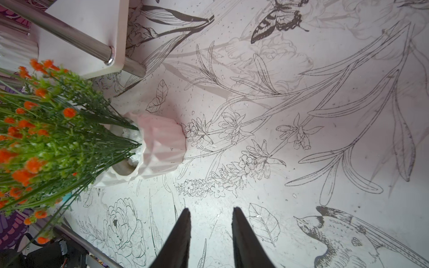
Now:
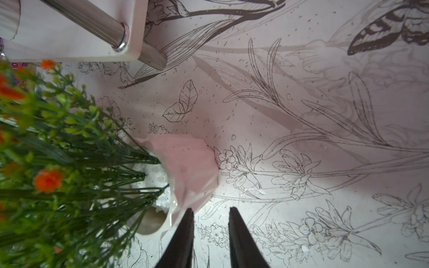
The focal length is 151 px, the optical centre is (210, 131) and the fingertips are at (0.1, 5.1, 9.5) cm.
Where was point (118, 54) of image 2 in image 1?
[108, 66]
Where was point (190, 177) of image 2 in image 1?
[157, 134]
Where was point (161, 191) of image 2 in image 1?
[138, 145]
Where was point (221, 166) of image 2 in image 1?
[187, 135]
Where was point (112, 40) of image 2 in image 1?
[104, 58]
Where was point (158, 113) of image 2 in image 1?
[142, 108]
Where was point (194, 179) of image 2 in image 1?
[161, 136]
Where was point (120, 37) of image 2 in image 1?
[109, 55]
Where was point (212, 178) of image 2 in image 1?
[179, 141]
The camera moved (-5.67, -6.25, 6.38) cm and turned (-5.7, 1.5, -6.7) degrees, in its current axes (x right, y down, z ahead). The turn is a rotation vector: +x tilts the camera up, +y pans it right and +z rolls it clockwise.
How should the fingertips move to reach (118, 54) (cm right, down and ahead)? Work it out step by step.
In image 1: (108, 66)
Lens distortion: small, but non-square pixels can throw off triangulation
Estimated depth ≈ 16.9 cm
Right of the camera ≈ -10.3 cm
Down from the camera ≈ -8.0 cm
From the fingertips = (right, down, depth) - fingertips = (-10.3, -8.0, 16.9) - (0.1, 5.1, 9.5) = (-10.4, -13.1, 7.4) cm
Is that point where the fingertips would close? no
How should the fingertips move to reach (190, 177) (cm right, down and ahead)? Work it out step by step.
In image 1: (157, 134)
Lens distortion: small
Without the rotation = (157, 134) rotated by (5.7, -1.5, 6.7) degrees = (153, 112)
Shift in y = 112 - 177 = -65 px
Pixels from centre = 112 - 131 = -19 px
Depth = (focal length * move down - pixels from centre * move ahead) / shift = (151 * (-6.25) - (-19) * 6.38) / (-65) = (-943.75 - (-121.22)) / (-65) = -822.53 / (-65) = 12.7 cm
Right of the camera ≈ -1.6 cm
Down from the camera ≈ 3.6 cm
From the fingertips = (right, down, depth) - fingertips = (-1.6, 3.6, 12.7) - (0.1, 5.1, 9.5) = (-1.7, -1.5, 3.2) cm
Is that point where the fingertips would close? no
